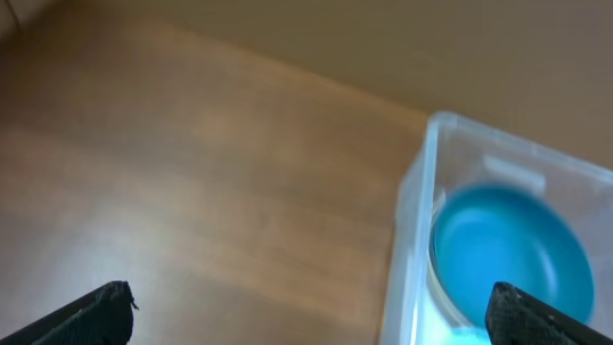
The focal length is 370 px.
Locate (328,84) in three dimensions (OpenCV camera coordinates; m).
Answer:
(0.038, -0.150, 0.630)

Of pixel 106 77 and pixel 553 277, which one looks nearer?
pixel 553 277

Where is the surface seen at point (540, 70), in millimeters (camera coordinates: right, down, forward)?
(336, -147, 521)

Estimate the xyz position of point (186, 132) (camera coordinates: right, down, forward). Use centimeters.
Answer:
(-17.2, -5.7, 53.0)

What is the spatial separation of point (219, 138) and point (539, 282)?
474mm

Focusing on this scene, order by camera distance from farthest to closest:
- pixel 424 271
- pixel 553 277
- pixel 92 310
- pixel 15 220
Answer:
pixel 553 277 > pixel 15 220 > pixel 424 271 > pixel 92 310

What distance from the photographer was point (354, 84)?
63.6 centimetres

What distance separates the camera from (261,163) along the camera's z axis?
1.732ft

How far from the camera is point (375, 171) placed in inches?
21.93

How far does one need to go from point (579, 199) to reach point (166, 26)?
2.239 ft

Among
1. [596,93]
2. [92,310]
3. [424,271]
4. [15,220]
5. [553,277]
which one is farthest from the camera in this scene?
[596,93]

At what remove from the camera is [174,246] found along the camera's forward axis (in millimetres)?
447

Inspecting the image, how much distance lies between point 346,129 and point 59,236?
0.41 m

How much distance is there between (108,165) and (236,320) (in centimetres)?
25.9

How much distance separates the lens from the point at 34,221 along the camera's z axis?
1.418 ft

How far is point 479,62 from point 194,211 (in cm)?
45.4

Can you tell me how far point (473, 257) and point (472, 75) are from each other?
27.3 centimetres

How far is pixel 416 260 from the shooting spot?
1.151 feet

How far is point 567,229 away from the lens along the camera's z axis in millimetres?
463

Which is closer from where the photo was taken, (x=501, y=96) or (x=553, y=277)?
(x=553, y=277)

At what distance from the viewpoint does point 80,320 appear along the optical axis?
75 millimetres

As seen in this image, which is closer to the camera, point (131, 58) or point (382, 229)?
point (382, 229)

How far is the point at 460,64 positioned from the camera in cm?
54.8
